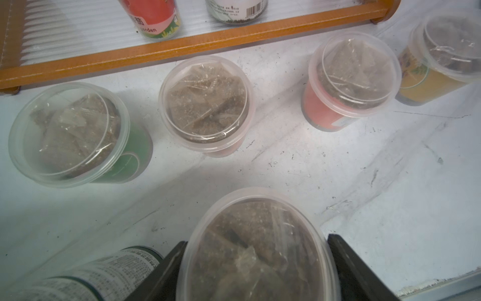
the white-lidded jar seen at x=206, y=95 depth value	13 centimetres
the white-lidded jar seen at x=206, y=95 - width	8 centimetres
